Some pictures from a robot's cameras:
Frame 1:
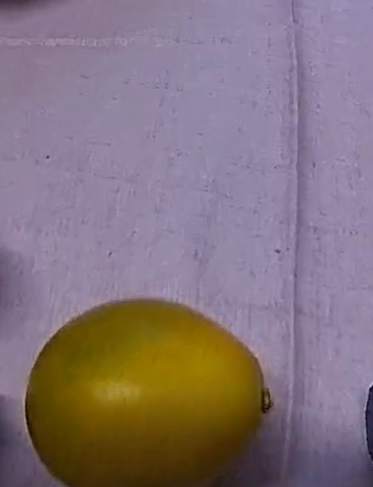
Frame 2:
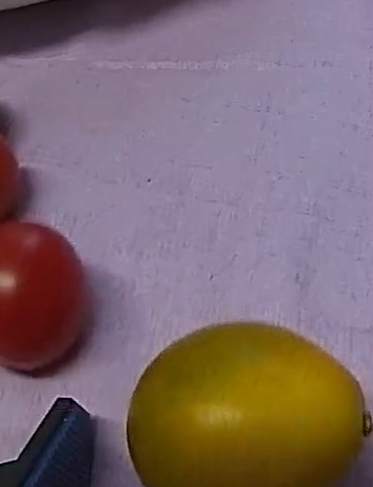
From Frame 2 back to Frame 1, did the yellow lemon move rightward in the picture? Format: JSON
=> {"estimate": "no"}
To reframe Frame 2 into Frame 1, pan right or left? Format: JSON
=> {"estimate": "right"}
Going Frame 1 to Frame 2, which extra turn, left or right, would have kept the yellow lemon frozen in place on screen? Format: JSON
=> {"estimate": "right"}
